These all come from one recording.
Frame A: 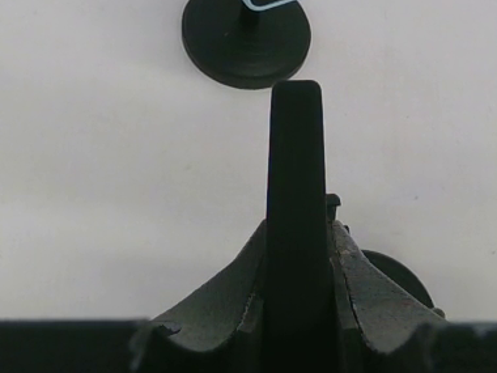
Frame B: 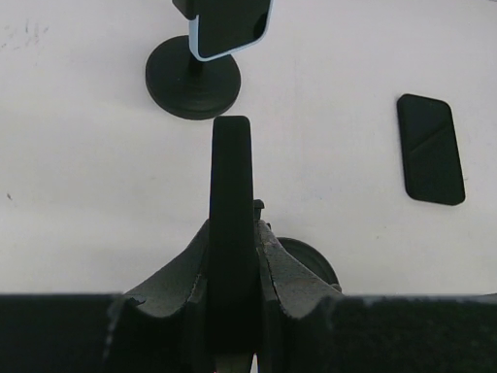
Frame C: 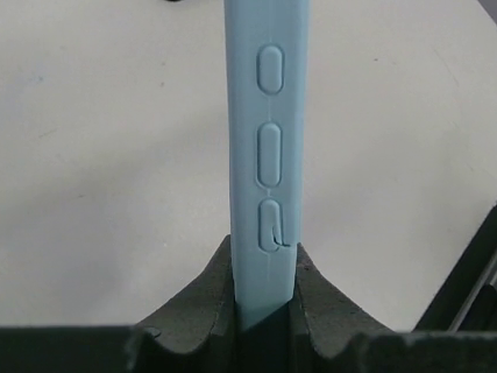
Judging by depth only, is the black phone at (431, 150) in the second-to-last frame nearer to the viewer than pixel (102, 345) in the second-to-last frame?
No
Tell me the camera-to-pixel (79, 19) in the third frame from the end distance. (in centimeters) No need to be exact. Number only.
44
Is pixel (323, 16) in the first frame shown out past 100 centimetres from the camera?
No
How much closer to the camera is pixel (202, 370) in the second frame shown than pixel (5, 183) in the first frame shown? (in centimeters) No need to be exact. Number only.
31
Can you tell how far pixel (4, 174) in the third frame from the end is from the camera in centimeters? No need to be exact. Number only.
39
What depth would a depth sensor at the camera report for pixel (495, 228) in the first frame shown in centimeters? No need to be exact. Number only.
41
